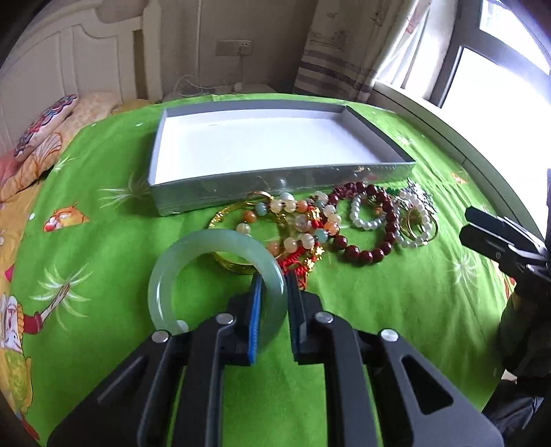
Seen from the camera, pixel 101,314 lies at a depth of 9.7 cm.
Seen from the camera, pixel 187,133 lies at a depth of 23.0 cm.
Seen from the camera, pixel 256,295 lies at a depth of 9.2 cm.
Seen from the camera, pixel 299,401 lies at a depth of 8.9 cm.
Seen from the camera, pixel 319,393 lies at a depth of 9.2 cm.
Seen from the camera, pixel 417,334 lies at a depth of 11.8 cm.
